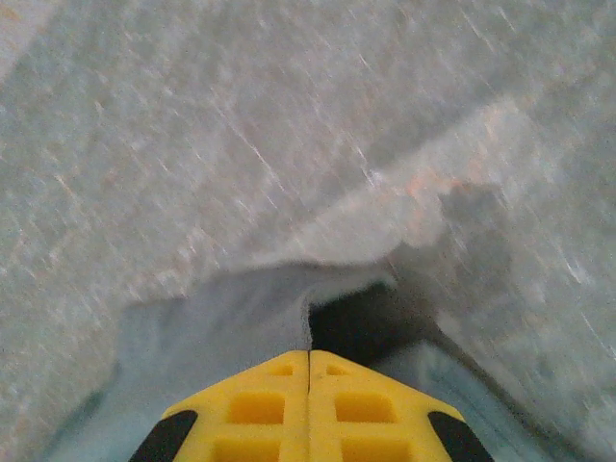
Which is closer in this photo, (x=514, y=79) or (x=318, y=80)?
(x=514, y=79)

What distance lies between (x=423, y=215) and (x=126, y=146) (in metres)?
0.206

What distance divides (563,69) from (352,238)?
0.403ft

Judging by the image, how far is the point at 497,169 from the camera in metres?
0.176

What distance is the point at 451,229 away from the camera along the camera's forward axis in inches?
7.28

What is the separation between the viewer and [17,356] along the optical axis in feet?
1.059

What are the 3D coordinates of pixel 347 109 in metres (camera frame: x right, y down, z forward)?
(0.019, -0.063, 0.201)

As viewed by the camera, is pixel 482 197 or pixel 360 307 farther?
pixel 360 307

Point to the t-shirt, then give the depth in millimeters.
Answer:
(212, 322), 243 millimeters

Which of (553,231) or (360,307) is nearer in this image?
(553,231)

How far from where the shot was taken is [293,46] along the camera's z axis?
0.211m

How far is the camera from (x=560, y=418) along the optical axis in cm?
17.2

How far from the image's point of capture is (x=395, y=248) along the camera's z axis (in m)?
0.196

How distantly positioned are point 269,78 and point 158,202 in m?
0.111

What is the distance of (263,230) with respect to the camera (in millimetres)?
225

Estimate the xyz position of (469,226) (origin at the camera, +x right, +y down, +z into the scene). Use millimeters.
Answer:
(76, -1, 182)

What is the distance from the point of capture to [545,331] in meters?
0.172

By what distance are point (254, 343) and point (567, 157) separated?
187 mm
